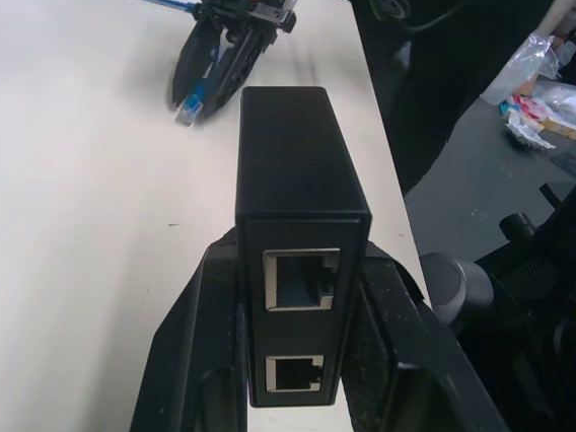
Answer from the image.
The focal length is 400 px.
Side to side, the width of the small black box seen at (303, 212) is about 2.0 centimetres.
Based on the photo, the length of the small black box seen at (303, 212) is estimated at 7.5 centimetres.
